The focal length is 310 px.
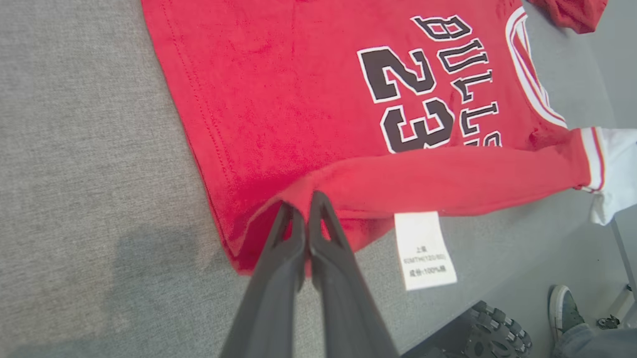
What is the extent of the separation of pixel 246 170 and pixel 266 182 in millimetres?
14

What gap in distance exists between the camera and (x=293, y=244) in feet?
0.27

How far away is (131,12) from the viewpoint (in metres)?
0.17

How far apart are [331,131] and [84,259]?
154mm

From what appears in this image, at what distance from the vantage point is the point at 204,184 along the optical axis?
6.79 inches

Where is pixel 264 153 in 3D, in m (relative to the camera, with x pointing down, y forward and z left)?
(-0.015, 0.189, 0.032)

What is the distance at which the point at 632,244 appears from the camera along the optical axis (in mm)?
1144

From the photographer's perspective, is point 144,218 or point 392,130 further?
point 392,130

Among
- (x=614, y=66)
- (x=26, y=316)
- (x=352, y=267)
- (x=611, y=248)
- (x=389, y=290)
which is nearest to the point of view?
(x=352, y=267)

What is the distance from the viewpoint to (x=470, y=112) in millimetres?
287

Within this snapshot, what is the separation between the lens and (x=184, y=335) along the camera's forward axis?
0.536 feet

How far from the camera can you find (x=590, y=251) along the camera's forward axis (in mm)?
1116

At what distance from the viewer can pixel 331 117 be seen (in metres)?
0.21

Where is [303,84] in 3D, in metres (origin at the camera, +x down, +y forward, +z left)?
(-0.063, 0.206, 0.010)

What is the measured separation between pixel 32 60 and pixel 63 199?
0.07m

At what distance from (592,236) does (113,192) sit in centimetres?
148.3

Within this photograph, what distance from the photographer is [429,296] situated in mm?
252

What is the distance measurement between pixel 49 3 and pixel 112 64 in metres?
0.05

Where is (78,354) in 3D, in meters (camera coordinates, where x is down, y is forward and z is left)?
(0.081, 0.141, 0.111)

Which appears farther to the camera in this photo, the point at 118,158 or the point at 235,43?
the point at 235,43

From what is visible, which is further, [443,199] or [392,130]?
[392,130]

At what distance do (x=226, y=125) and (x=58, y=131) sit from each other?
81mm

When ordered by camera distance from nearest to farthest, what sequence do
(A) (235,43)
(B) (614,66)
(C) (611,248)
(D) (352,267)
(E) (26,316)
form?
(D) (352,267) < (E) (26,316) < (A) (235,43) < (B) (614,66) < (C) (611,248)
